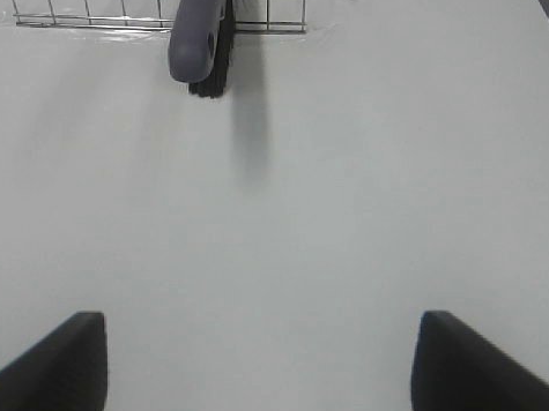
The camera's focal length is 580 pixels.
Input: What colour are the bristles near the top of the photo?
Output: The bristles are black.
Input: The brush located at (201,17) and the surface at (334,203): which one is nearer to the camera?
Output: The brush located at (201,17).
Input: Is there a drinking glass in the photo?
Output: No, there's no drinking glass in view.
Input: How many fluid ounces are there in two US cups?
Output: 16 fluid ounces
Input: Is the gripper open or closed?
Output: It's open.
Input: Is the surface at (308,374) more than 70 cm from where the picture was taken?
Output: No.
